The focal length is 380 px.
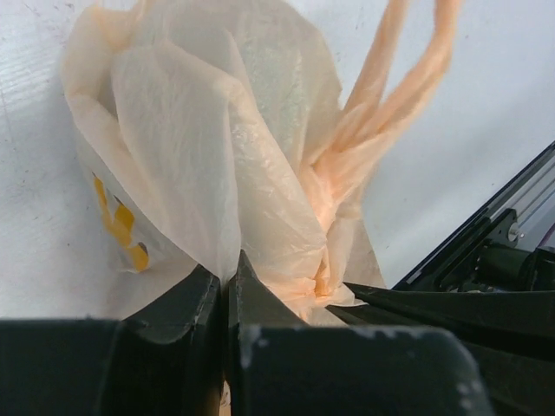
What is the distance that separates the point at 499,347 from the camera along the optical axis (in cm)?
17.8

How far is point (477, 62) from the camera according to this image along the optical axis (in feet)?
1.571

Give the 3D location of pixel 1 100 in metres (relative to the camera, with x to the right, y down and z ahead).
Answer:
(-0.160, -0.062, 0.202)

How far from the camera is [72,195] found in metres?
0.234

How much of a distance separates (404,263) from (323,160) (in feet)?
1.066

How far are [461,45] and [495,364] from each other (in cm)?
39.9

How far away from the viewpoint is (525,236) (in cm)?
65.3

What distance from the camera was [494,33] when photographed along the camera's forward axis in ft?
1.606

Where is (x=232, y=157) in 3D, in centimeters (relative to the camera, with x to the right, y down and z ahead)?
(-1.7, -1.9, 14.0)

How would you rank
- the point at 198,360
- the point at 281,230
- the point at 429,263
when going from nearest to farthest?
the point at 198,360, the point at 281,230, the point at 429,263

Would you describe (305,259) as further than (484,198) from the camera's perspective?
No

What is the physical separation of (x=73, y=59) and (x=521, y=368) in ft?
0.907

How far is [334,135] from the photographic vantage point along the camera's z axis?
0.184 metres

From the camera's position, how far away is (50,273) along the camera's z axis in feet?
0.769

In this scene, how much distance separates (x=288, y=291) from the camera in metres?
0.167

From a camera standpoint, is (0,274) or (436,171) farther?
(436,171)

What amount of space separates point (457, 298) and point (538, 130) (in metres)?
0.544
